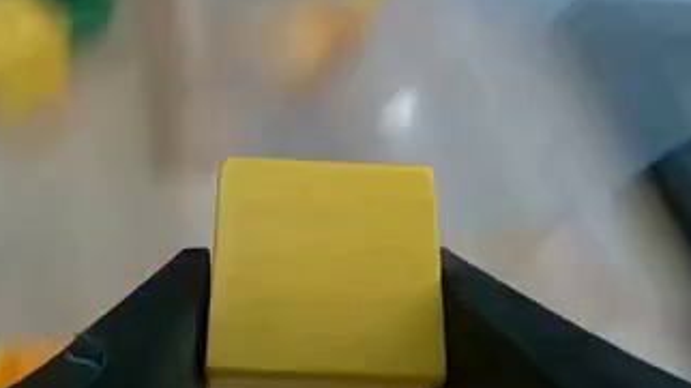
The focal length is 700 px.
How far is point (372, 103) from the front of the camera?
267mm

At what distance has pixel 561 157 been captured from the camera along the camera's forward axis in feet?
0.926

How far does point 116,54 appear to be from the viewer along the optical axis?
242mm

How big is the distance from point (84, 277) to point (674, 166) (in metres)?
0.230

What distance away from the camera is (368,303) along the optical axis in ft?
0.303

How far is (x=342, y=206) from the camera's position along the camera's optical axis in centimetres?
9.8

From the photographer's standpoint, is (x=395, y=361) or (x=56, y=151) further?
(x=56, y=151)

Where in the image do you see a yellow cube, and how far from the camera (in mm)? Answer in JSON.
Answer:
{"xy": [325, 275], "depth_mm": 93}

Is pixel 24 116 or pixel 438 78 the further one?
pixel 438 78

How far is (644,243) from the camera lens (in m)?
0.274

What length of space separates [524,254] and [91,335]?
7.99 inches

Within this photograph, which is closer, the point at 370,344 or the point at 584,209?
the point at 370,344

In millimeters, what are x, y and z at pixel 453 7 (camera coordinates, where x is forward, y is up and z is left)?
(307, 81, -46)

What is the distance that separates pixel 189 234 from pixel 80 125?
0.053m

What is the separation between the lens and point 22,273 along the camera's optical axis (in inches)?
7.70

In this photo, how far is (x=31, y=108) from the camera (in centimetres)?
22.1

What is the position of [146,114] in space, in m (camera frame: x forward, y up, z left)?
(0.234, 0.027, 0.069)

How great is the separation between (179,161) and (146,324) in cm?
16.0
